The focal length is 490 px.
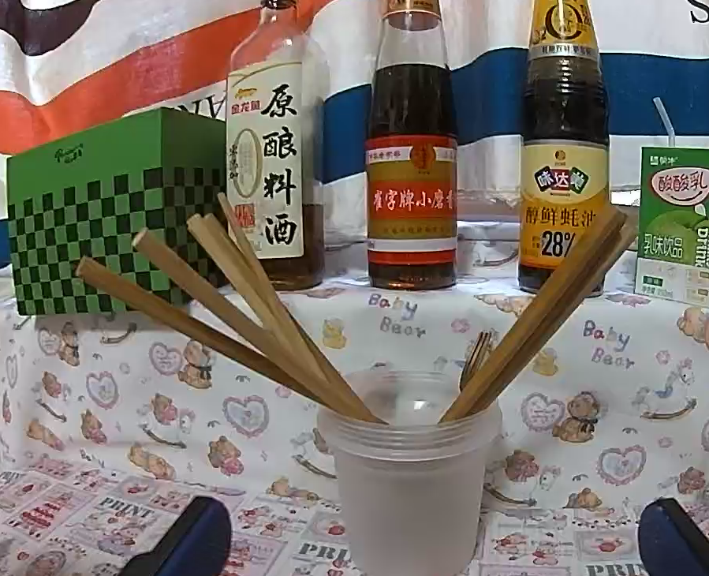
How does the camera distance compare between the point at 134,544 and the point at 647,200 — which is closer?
the point at 134,544

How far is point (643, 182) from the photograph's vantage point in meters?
0.28

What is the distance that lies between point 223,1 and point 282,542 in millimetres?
437

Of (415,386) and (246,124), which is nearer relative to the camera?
(415,386)

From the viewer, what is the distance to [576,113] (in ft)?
0.86

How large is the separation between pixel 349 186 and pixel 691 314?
253 mm

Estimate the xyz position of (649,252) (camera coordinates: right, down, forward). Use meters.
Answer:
(0.200, -0.030, 0.287)

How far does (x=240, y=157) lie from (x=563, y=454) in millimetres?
300

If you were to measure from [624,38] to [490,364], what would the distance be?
27.6 centimetres

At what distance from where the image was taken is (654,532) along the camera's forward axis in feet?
0.26

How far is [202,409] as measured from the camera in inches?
13.14

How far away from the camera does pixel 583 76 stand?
0.852 feet

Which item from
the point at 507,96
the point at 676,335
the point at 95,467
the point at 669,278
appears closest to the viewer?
the point at 676,335

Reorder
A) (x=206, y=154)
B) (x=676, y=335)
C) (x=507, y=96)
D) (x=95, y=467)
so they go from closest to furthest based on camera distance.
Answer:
(x=676, y=335) → (x=507, y=96) → (x=206, y=154) → (x=95, y=467)

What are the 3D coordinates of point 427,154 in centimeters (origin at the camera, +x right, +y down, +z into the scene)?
(4.5, -8.7, 30.1)

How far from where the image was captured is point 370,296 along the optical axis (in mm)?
298

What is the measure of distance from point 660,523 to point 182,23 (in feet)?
1.53

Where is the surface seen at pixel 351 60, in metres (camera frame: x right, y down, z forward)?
(-0.008, -0.169, 0.332)

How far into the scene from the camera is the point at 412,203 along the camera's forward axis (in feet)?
1.00

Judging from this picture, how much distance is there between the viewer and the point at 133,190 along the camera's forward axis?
0.957 ft

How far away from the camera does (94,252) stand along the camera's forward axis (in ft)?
1.01

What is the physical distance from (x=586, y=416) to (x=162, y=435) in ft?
1.02

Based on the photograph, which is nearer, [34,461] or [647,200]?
[647,200]
